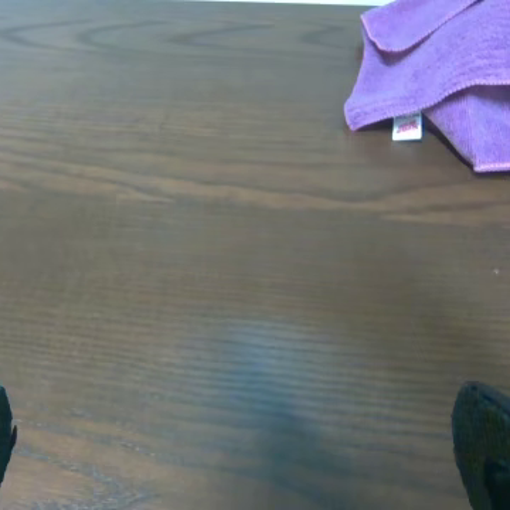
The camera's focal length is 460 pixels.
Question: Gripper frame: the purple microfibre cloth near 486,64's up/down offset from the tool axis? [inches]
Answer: Up: 2.3 inches.

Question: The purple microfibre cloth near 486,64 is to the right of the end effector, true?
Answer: Yes.

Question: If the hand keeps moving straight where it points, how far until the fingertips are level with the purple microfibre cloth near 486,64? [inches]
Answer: 10.4 inches.

